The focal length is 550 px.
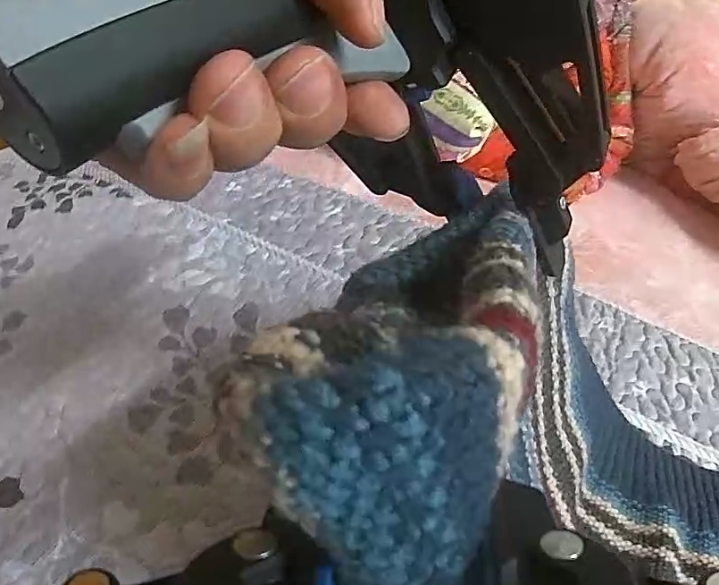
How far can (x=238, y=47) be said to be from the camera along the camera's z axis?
10.5cm

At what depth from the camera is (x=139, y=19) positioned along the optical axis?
8.7 cm

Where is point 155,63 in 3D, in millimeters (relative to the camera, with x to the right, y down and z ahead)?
(-39, -43, 92)

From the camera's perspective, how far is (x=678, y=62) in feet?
2.335

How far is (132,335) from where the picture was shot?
0.399 metres

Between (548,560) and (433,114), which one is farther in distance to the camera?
(433,114)

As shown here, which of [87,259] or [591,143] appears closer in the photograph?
[591,143]

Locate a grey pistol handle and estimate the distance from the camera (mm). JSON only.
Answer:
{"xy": [136, 36], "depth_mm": 87}

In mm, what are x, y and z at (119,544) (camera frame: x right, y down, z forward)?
(-134, 135, 258)

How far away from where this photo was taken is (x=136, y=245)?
504mm

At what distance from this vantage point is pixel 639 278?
1.874ft

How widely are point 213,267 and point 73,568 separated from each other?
0.302 m

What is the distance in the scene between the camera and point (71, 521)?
0.864 ft

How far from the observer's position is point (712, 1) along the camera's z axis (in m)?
0.741

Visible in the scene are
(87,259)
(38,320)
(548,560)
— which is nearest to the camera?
(548,560)

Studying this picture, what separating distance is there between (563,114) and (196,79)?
0.394 feet

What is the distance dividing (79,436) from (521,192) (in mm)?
297

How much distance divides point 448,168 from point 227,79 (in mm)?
138
